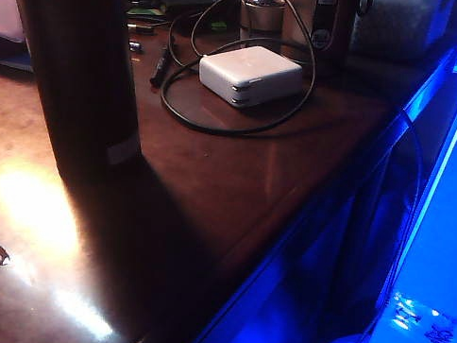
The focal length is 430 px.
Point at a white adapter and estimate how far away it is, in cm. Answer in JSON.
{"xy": [249, 77], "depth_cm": 40.6}
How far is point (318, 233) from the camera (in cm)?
34.7
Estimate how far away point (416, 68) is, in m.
0.501
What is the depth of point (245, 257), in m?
0.262
